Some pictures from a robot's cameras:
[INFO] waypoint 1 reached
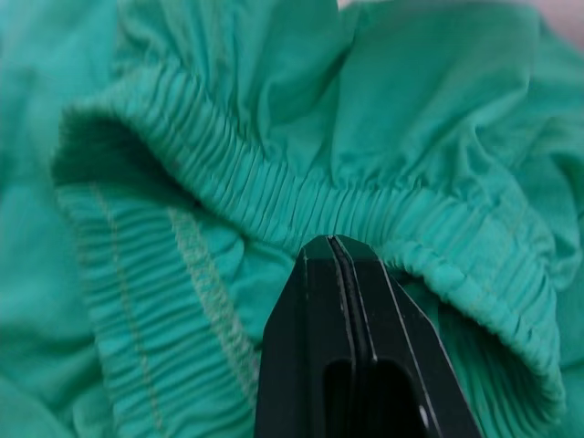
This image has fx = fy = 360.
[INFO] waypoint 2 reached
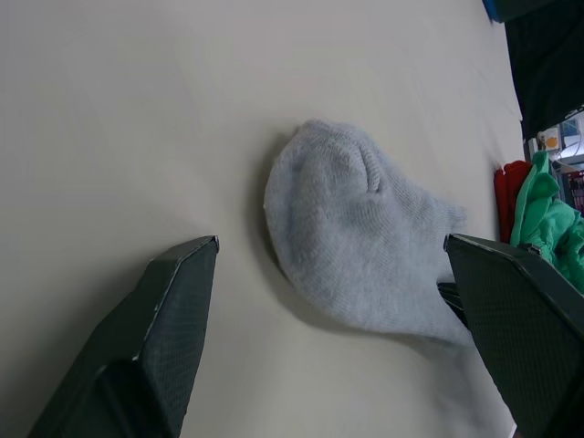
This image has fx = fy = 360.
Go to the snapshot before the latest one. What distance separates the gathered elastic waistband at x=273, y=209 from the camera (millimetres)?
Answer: 98 mm
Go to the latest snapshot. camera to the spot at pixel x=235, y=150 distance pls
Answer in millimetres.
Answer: 113 mm
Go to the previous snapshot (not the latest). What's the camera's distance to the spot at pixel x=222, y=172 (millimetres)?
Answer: 95 mm
